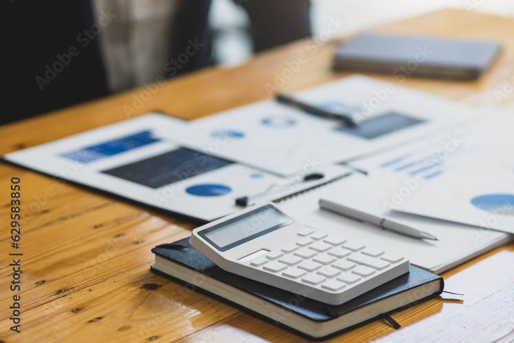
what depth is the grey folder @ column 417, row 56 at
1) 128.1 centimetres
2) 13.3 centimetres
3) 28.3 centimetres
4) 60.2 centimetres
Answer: 1
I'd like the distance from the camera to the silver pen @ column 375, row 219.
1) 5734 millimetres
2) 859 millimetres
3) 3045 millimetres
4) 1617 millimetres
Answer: 2
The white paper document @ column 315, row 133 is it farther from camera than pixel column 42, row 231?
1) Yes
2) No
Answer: 1
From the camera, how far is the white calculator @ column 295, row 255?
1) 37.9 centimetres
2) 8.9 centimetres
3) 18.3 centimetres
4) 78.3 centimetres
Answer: 4
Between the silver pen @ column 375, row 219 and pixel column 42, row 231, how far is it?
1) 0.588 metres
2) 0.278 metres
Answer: 2
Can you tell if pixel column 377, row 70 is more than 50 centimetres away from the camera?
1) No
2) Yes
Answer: 2
